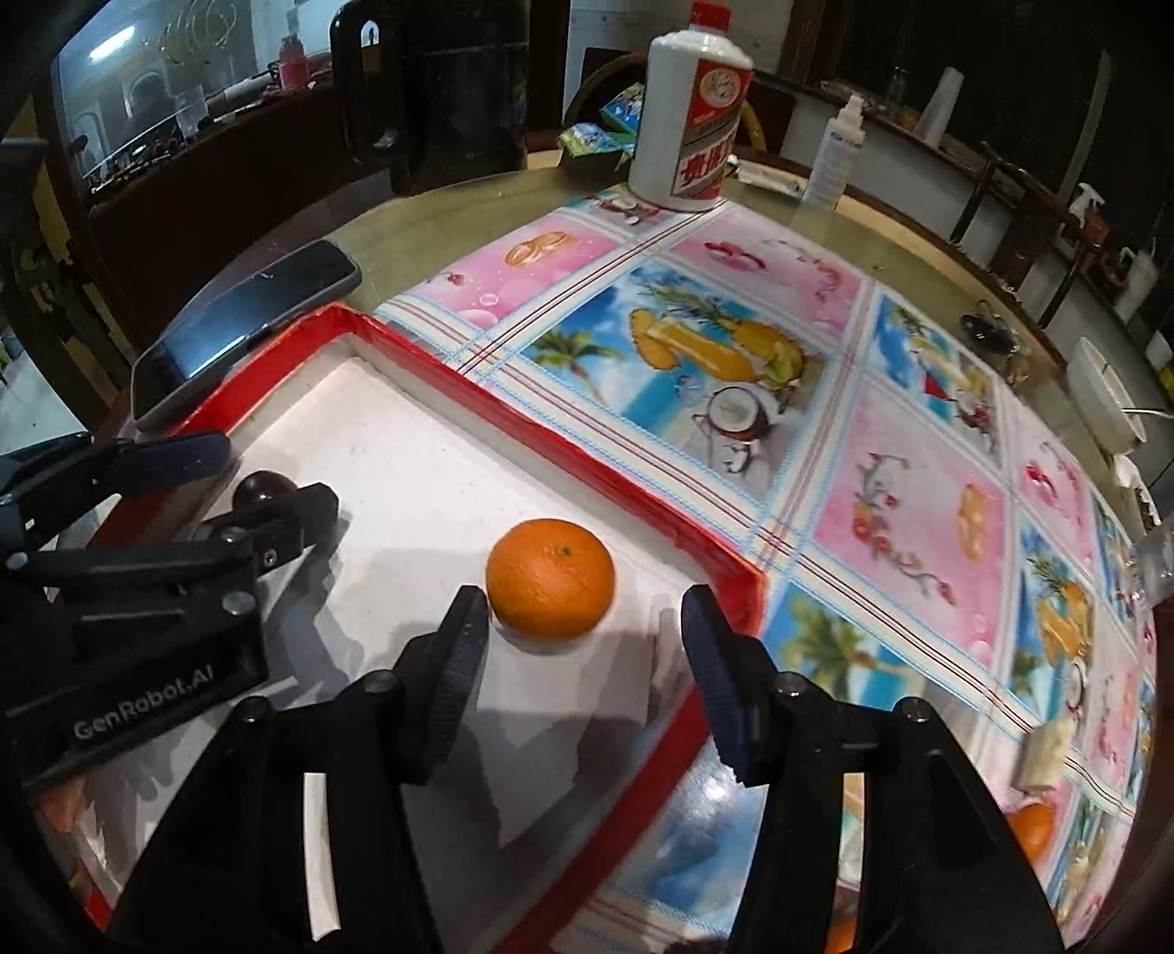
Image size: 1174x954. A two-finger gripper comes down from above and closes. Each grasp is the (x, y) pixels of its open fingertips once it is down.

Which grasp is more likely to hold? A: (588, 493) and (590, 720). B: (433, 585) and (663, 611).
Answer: B

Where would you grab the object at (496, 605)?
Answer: [[455, 588], [642, 602]]

